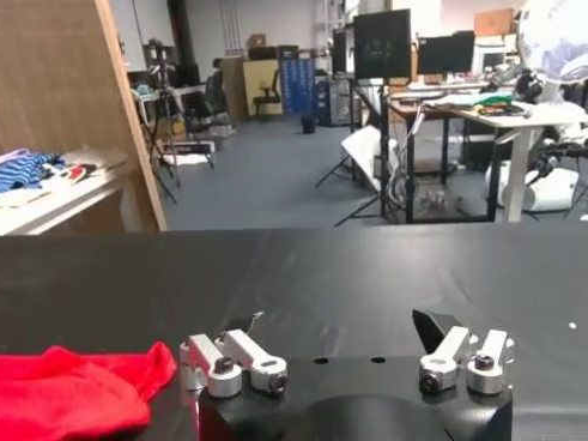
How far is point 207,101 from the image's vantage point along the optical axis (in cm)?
601.5

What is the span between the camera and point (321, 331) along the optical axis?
0.394 metres

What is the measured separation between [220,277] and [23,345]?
217 mm

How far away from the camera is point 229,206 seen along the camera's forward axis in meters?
3.208

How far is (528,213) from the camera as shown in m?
2.439

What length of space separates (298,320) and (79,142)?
1.383 metres

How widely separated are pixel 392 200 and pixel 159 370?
2274 mm

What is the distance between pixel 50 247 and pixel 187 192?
3.057m

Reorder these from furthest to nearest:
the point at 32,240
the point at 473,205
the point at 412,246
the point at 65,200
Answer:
the point at 473,205 → the point at 65,200 → the point at 32,240 → the point at 412,246

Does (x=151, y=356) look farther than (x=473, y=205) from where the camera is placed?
No

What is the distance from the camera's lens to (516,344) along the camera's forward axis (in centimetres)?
34.5

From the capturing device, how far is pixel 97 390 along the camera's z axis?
0.324 metres

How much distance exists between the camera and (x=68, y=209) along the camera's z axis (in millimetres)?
992

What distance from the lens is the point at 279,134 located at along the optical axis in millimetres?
5776

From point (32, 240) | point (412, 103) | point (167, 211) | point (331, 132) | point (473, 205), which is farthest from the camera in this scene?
point (331, 132)

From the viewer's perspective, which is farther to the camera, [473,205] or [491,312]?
[473,205]

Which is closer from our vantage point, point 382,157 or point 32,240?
point 32,240

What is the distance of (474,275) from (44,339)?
0.487 meters

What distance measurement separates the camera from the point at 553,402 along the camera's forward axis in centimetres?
28.4

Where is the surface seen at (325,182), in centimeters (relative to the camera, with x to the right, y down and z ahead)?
(28.4, -33.6, 353.5)

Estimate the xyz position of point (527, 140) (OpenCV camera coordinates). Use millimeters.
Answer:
(894, -305, 1446)

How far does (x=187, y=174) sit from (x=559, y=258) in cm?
406.5

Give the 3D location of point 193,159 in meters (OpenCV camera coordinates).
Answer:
(-1.172, -0.707, 4.734)
